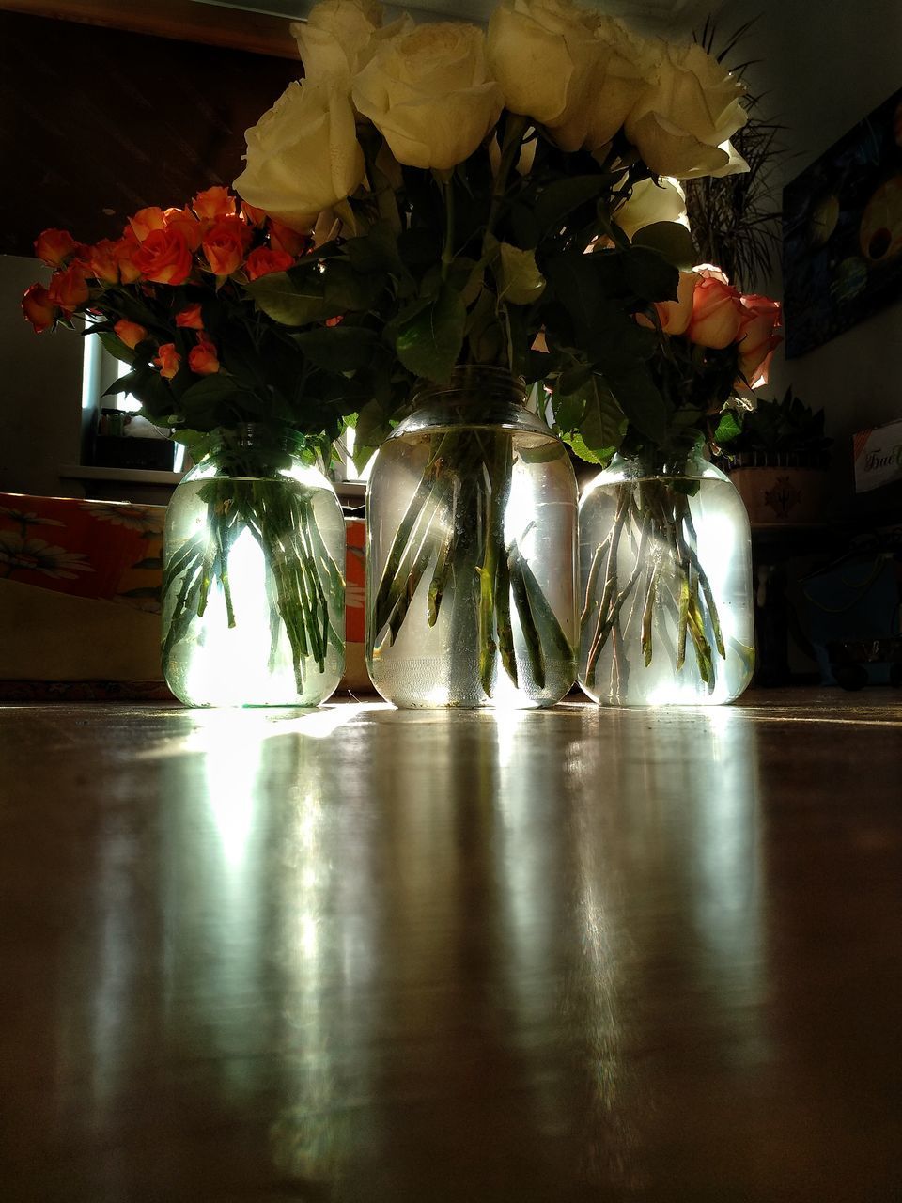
Question: How far does the camera sit from the potted plant near <778, 460>? Measure in cm.
Answer: 267.7

Question: what is distance of the bouquet of roses near <217, 386> to the camera
Measure in cm.
Answer: 110.4

Question: Estimate depth: the cream colored rose near <302, 155>. Measure in cm.
Answer: 94.6

Question: Give me the depth of the surface at <589, 271>. Measure in cm.
Answer: 97.4

Question: Depth reading at the glass mason jar near <471, 553>? Measure in cm.
Answer: 99.2

Question: What's the distance to the surface at <720, 309> from the camera position? Measure in cm.
Answer: 114.1

Question: Estimate depth: the surface at <735, 915>. Measure in cm.
Answer: 42.7

